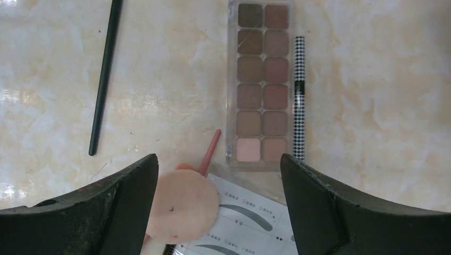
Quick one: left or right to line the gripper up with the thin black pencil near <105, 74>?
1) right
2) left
2
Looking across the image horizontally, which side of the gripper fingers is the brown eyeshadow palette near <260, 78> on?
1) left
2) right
2
